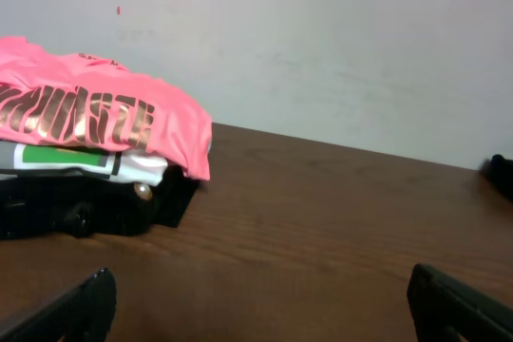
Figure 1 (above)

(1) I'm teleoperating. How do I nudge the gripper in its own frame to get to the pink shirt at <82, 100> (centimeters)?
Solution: left: 16.9; up: 0.3; forward: 22.8
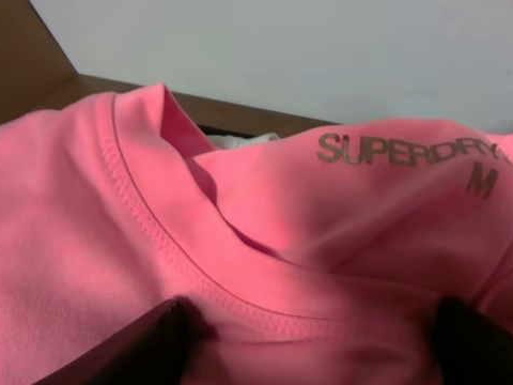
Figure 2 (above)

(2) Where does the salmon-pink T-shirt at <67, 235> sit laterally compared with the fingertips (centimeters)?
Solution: left: 6.7
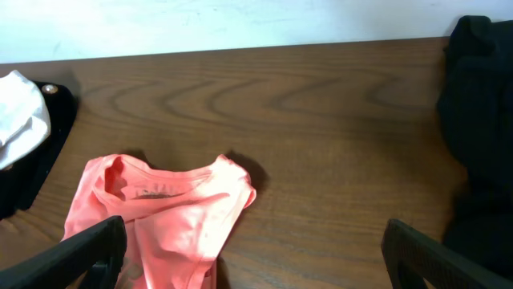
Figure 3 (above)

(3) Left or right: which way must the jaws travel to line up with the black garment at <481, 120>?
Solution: right
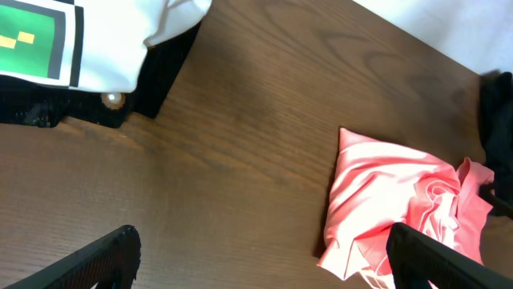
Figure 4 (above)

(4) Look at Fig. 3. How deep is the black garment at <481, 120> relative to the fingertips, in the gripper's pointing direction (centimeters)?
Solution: 18.8
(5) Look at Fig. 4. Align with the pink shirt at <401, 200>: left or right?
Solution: right
